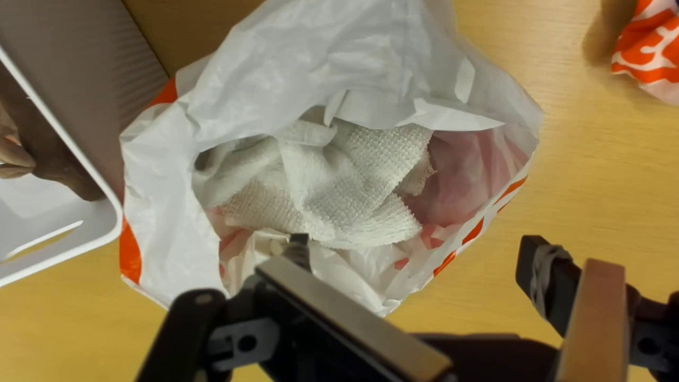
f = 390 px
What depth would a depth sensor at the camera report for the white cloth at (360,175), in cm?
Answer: The range from the camera to the white cloth at (360,175) is 27.0 centimetres.
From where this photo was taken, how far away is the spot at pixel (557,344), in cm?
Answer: The camera sees the spot at pixel (557,344) at a depth of 49.5 centimetres.
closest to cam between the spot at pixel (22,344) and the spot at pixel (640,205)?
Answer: When the spot at pixel (22,344) and the spot at pixel (640,205) are compared by distance to the camera, the closer is the spot at pixel (640,205).
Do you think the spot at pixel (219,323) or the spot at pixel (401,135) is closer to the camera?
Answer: From the camera's viewpoint, the closer of the spot at pixel (219,323) and the spot at pixel (401,135) is the spot at pixel (219,323).
